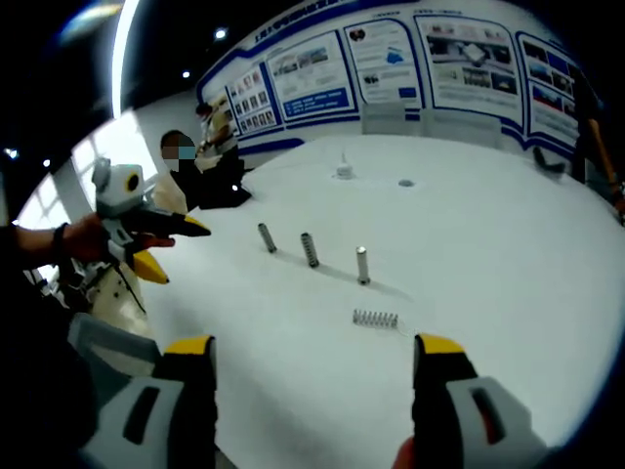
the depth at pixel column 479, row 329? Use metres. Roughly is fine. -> 0.16
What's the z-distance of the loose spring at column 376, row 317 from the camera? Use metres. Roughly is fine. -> 0.22
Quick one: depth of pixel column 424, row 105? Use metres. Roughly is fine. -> 1.43
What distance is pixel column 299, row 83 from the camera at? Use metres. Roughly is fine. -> 2.00
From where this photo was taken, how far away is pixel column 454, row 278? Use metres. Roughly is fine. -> 0.23
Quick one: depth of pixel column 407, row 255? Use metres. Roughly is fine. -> 0.28
